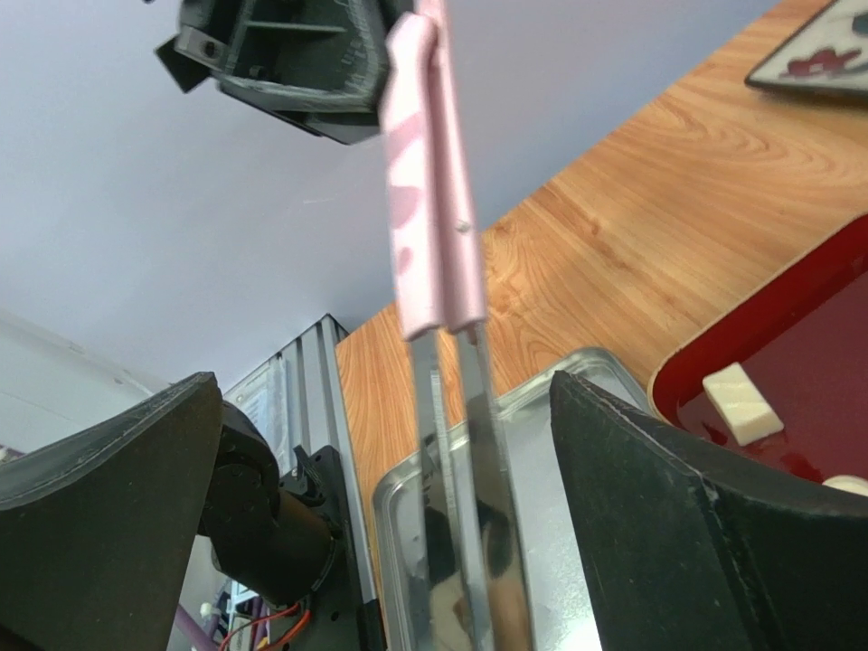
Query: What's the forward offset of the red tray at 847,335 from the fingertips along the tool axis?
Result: Roughly 91 millimetres ahead of the tips.
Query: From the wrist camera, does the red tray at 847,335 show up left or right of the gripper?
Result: For the red tray at 847,335, it's right.
